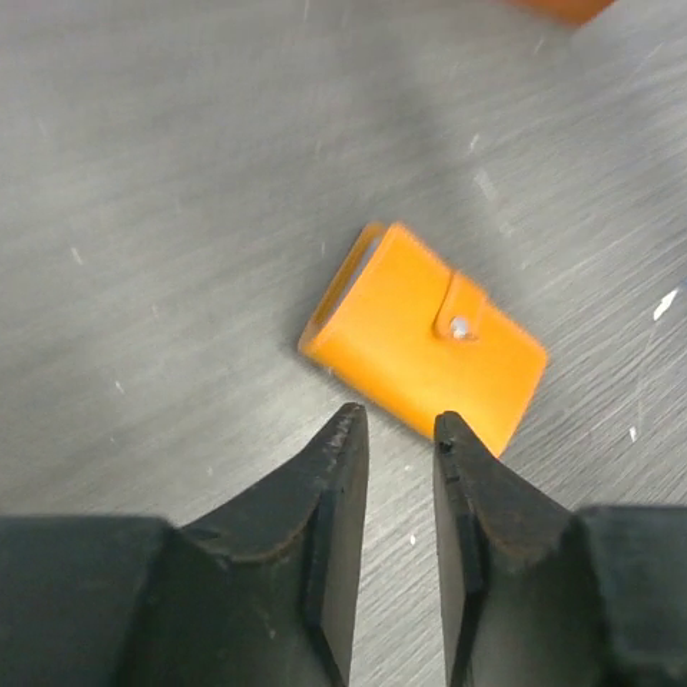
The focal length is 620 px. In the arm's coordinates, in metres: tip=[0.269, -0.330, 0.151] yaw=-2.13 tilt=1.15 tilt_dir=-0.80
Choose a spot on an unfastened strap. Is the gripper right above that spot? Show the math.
Unfastened strap: pixel (464, 301)
Going straight down, the gripper lands at: (256, 448)
Gap right in the image ≈ 0.083 m
Gap up in the image ≈ 0.067 m
Image right, in the arm's axes = (cos(yaw), sin(yaw)) = (cos(-2.13), sin(-2.13)) = (-0.531, -0.848)
Image up, in the arm's axes = (-sin(yaw), cos(yaw)) = (0.848, -0.531)
Move = gap right * image right + gap up * image up = 0.083 * (-0.531, -0.848) + 0.067 * (0.848, -0.531) = (0.013, -0.106) m
New position = tip + move = (0.269, -0.330) + (0.013, -0.106) = (0.282, -0.436) m
Distance to move = sqrt(0.013^2 + (-0.106)^2) = 0.107 m
Lined up (within 0.02 m)? 0.107 >= 0.02, so no
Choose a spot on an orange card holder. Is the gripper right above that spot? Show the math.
Orange card holder: pixel (410, 335)
Going straight down, the gripper lands at: (256, 448)
Gap right in the image ≈ 0.056 m
Gap up in the image ≈ 0.048 m
Image right, in the arm's axes = (cos(yaw), sin(yaw)) = (cos(-2.13), sin(-2.13)) = (-0.531, -0.848)
Image up, in the arm's axes = (-sin(yaw), cos(yaw)) = (0.848, -0.531)
Move = gap right * image right + gap up * image up = 0.056 * (-0.531, -0.848) + 0.048 * (0.848, -0.531) = (0.011, -0.073) m
New position = tip + move = (0.269, -0.330) + (0.011, -0.073) = (0.280, -0.403) m
Distance to move = sqrt(0.011^2 + (-0.073)^2) = 0.074 m
Lined up (within 0.02 m)? 0.074 >= 0.02, so no
